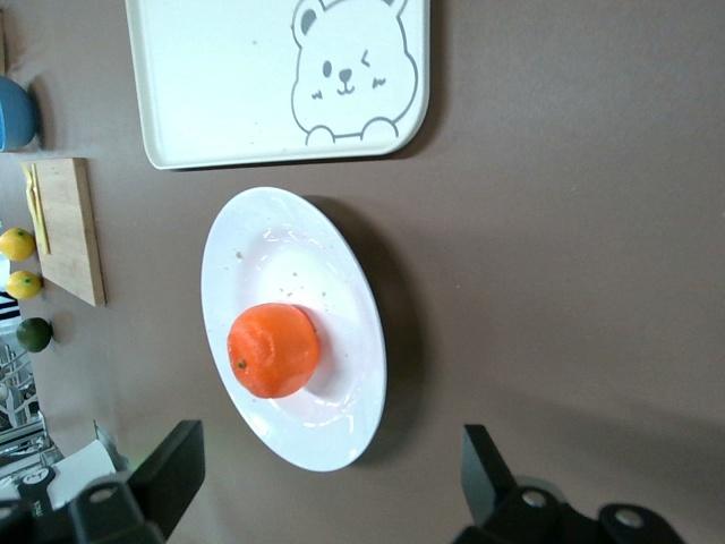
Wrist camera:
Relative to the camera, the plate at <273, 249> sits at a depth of 37.1 centimeters.
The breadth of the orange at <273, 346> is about 6.9 centimeters.
